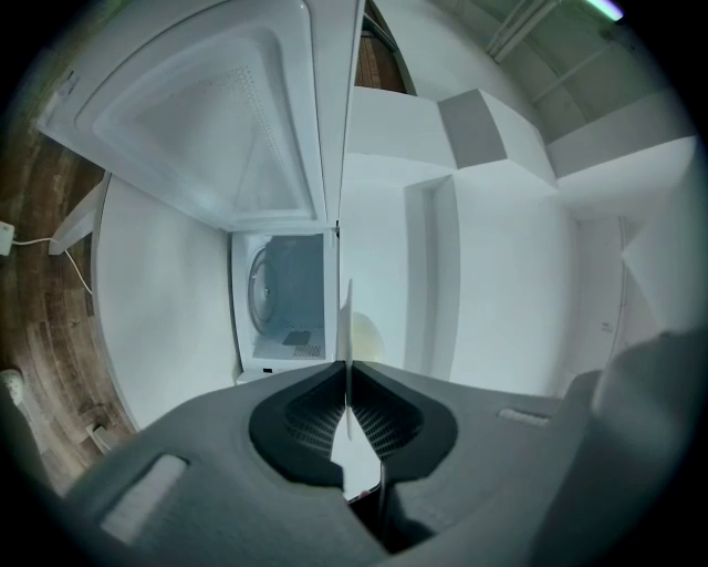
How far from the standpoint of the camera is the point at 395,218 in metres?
0.711

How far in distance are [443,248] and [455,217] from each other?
150 mm

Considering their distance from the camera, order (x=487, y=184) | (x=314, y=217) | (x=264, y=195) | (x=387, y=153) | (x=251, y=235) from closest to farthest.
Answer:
(x=264, y=195) < (x=314, y=217) < (x=251, y=235) < (x=387, y=153) < (x=487, y=184)

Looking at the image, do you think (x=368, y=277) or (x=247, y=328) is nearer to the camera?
(x=247, y=328)

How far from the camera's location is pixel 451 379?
60.8cm

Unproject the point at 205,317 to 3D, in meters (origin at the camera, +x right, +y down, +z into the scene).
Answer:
(-0.277, 0.068, 0.253)

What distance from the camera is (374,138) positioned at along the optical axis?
490 millimetres

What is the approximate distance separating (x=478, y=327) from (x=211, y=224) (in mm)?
943

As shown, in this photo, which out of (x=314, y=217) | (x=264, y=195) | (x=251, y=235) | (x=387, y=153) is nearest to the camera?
(x=264, y=195)

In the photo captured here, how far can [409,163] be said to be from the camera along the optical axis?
52.7cm

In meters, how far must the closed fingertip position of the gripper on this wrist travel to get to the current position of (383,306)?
0.630

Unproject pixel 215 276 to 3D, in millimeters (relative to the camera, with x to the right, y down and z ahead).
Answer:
(-280, -10, 287)

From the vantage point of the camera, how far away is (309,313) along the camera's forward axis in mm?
601

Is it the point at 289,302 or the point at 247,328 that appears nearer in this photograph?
the point at 247,328

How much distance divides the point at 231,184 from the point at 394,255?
2.123 feet

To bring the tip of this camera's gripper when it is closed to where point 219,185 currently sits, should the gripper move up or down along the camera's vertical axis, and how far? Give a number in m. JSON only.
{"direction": "up", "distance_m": 0.178}

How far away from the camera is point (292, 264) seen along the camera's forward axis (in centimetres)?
59.3

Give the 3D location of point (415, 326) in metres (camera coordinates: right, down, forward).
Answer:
(0.303, 0.213, 0.744)

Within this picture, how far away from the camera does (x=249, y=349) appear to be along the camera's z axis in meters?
0.339

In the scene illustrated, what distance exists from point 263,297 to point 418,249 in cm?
65.6

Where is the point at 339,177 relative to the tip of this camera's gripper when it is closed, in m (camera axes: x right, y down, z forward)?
(-0.022, -0.169, 0.058)

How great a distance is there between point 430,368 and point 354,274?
631mm

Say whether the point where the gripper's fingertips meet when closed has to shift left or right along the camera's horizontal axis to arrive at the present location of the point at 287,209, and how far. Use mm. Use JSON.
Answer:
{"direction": "left", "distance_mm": 116}

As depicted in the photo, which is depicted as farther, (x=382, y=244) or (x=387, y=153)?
(x=382, y=244)

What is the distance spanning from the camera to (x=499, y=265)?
0.608 metres

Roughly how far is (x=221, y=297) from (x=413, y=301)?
0.712 m

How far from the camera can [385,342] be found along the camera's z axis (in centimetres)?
73.2
